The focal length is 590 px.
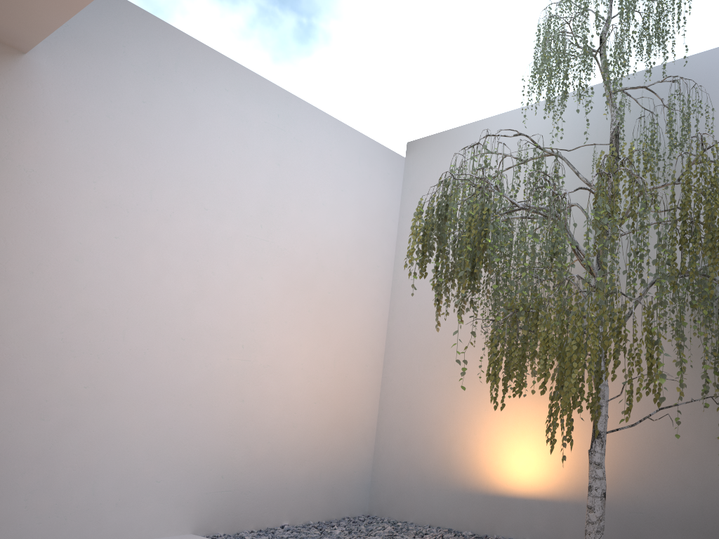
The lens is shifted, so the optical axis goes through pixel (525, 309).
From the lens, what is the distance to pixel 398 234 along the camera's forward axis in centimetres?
542

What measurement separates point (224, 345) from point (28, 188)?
1.38 metres

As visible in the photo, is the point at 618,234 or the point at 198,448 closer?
the point at 618,234

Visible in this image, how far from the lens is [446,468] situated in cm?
460

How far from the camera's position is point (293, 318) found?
446 cm

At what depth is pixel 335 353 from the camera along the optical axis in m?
4.77

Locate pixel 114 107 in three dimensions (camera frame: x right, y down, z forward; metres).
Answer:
(-2.47, -1.20, 3.51)

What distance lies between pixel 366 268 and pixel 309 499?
192cm

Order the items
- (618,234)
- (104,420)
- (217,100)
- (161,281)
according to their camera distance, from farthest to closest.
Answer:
1. (217,100)
2. (161,281)
3. (104,420)
4. (618,234)

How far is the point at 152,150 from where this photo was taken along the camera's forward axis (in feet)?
12.1

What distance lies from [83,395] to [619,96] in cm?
391

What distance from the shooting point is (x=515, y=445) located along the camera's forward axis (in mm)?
4301

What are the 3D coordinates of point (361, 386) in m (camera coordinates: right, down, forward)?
(-1.37, 0.65, 4.98)

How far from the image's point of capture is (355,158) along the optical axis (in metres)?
5.07

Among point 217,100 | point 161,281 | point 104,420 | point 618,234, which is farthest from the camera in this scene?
point 217,100

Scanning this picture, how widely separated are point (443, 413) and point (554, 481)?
1.13 meters

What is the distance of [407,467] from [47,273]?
275cm

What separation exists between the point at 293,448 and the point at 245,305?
1.13 metres

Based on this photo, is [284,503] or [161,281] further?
[284,503]

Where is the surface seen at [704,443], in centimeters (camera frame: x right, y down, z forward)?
(110, 81, 358)

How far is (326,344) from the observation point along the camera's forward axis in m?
4.70

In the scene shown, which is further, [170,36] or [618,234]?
[170,36]

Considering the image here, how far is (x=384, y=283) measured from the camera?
207 inches
